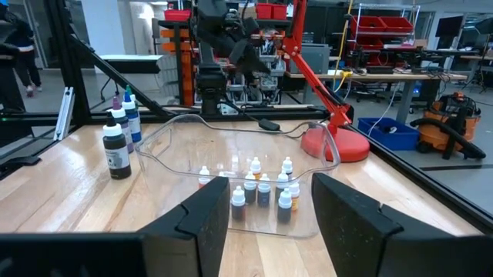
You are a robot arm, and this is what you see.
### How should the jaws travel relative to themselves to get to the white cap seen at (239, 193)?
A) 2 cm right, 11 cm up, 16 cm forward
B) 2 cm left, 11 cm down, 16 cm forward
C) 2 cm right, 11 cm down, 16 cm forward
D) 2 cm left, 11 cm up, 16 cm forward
B)

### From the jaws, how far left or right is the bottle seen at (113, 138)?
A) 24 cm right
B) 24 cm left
B)

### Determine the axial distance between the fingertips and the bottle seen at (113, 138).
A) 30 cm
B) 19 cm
A)

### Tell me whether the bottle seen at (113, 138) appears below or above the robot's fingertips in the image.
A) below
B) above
B)

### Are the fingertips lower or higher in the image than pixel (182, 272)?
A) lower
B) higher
B)

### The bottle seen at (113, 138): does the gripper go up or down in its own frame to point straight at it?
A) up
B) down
B)

